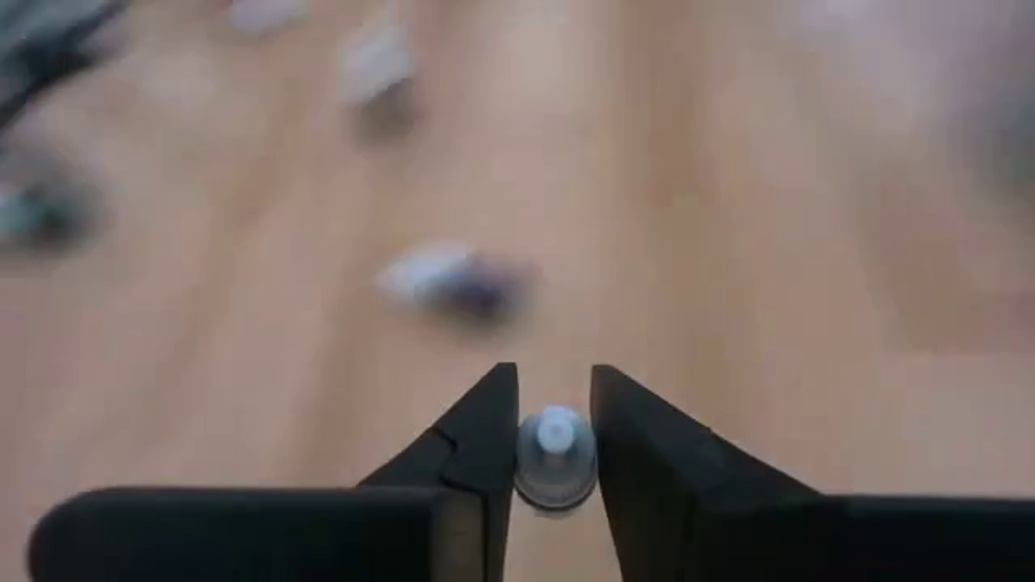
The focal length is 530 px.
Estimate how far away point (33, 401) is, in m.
0.18
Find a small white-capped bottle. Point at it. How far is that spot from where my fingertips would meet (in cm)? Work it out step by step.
Where the fingertips would meet: at (564, 383), depth ≈ 10.9 cm
Small white-capped bottle: at (555, 461), depth ≈ 8.9 cm
Ahead = object depth - fingertip depth = 8.9 - 10.9 = -2.0 cm
Right of the fingertips ≈ -0.4 cm
Down from the fingertips ≈ 1.0 cm
Total distance = sqrt(ahead^2 + right^2 + down^2) = sqrt((-2.0)^2 + (-0.4)^2 + 1.0^2) = 2.3 cm
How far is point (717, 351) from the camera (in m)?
0.18
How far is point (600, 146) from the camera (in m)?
0.23
